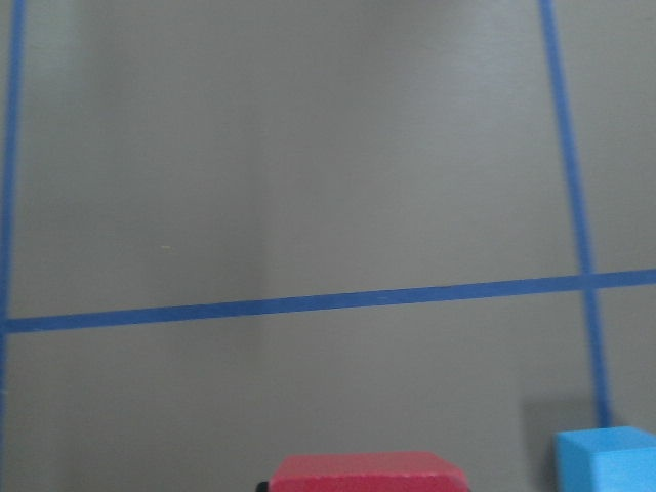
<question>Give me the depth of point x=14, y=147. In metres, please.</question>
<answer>About 0.347 m</answer>
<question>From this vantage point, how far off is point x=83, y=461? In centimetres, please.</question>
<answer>About 31.4 cm</answer>
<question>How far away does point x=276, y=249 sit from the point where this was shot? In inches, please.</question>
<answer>About 12.9 in</answer>
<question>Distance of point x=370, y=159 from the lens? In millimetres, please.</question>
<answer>About 335 mm</answer>
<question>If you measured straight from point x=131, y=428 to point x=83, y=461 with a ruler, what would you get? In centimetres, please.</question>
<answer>About 3.8 cm</answer>
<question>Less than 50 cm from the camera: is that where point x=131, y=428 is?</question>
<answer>Yep</answer>
